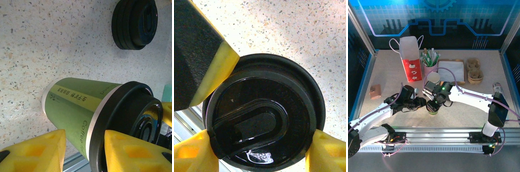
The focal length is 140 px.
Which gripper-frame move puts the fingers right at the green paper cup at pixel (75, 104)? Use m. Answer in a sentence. From the current fingertip position, the green paper cup at pixel (75, 104) is reached by moving 0.008 meters to the left, 0.003 meters up and 0.033 meters forward.
